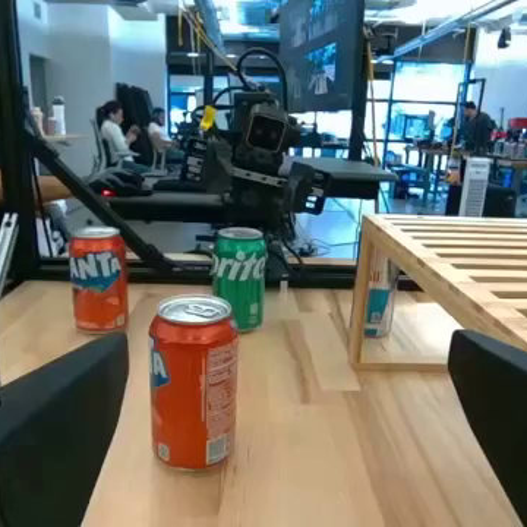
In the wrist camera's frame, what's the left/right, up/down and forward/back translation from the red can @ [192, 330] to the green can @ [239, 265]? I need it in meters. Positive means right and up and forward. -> +0.026, +0.045, +0.240
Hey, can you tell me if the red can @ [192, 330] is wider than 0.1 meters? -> nope
